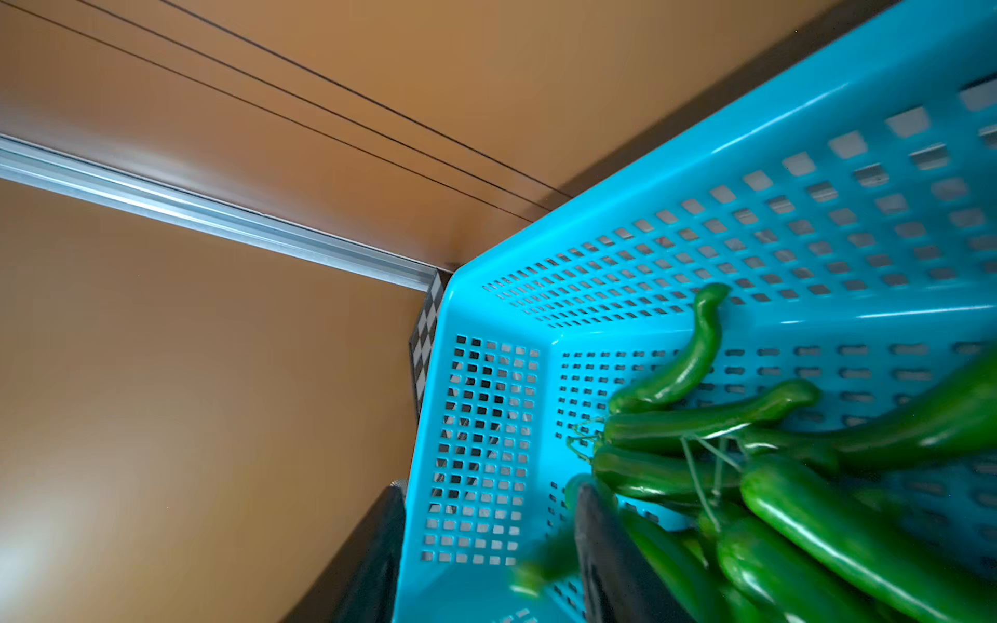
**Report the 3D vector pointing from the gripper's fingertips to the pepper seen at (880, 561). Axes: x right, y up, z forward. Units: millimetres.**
(111, -17, 4)

